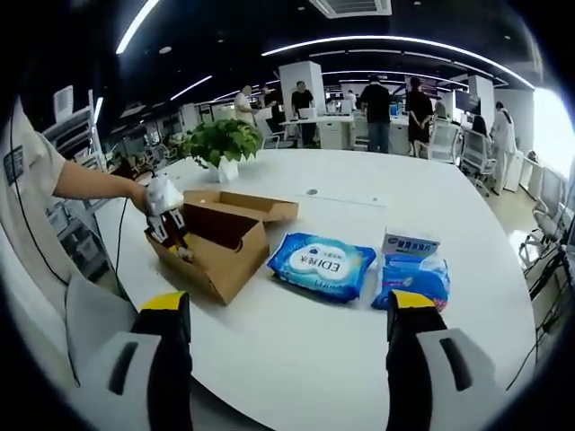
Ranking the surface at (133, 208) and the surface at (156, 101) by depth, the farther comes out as the surface at (156, 101).
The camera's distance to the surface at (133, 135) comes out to 3.961 metres.
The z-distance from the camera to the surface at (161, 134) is 4.631 metres.
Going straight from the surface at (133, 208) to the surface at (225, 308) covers 0.924 metres.
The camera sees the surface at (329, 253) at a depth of 0.334 metres.
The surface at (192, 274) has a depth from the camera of 0.299 metres.
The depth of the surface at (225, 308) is 0.296 metres.
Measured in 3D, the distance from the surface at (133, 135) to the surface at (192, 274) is 6.322 metres.
